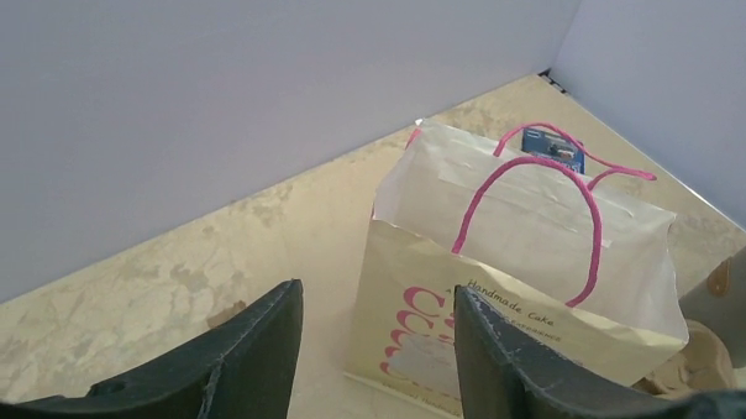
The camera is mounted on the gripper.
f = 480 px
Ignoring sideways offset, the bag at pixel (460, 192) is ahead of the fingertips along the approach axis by 8.2 in.
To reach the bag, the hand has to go right.
